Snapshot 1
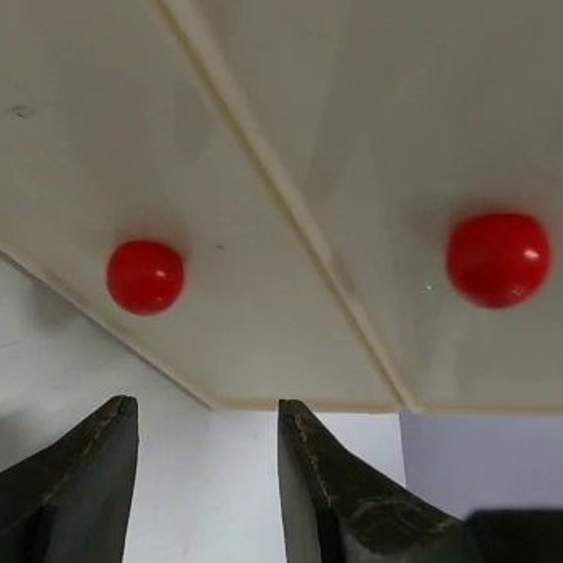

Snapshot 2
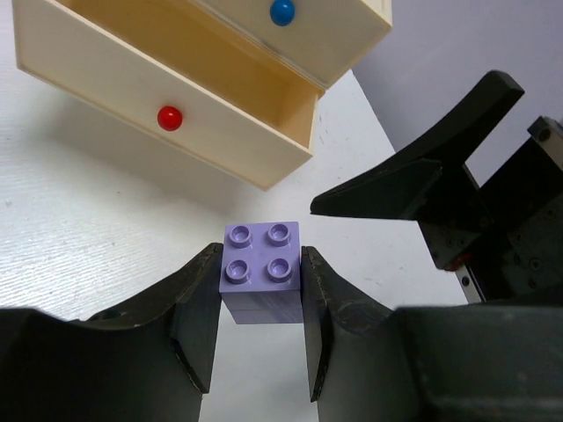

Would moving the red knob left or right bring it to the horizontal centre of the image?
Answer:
Right.
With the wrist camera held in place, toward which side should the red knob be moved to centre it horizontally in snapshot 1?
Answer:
Left.
